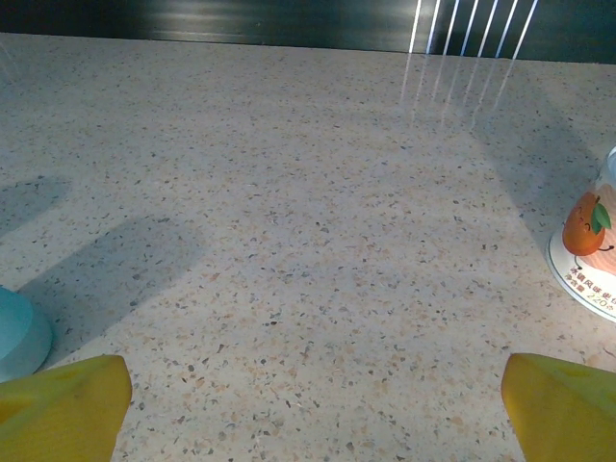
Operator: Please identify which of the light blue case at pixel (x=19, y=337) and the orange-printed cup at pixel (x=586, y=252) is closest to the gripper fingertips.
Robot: the light blue case
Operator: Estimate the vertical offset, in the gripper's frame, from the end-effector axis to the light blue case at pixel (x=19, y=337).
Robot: 3.7 cm down
